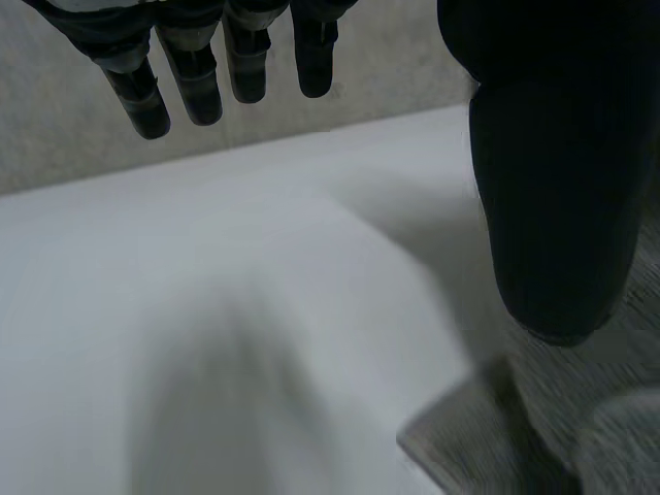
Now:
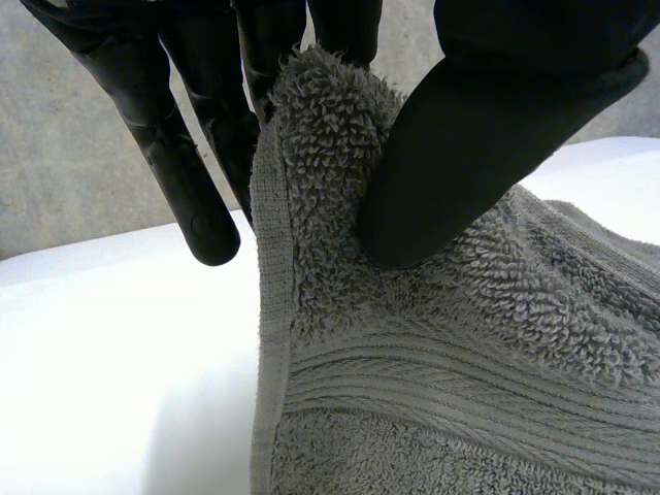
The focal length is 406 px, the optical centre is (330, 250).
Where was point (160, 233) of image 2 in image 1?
[37, 197]
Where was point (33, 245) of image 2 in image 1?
out of view
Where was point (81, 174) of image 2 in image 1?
out of view
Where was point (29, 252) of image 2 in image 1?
out of view
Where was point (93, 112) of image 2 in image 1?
out of view
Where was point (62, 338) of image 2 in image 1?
out of view
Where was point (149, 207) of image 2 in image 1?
[21, 169]
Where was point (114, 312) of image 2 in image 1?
out of view
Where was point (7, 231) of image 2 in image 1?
out of view
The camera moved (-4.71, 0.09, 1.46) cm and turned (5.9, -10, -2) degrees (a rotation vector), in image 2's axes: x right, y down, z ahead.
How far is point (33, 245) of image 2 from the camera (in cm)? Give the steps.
Same point in image 1: out of view, so can't triangulate
Estimated depth ≈ 63.7 cm
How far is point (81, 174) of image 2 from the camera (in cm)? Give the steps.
Same point in image 1: out of view, so can't triangulate
Estimated depth ≈ 62.4 cm
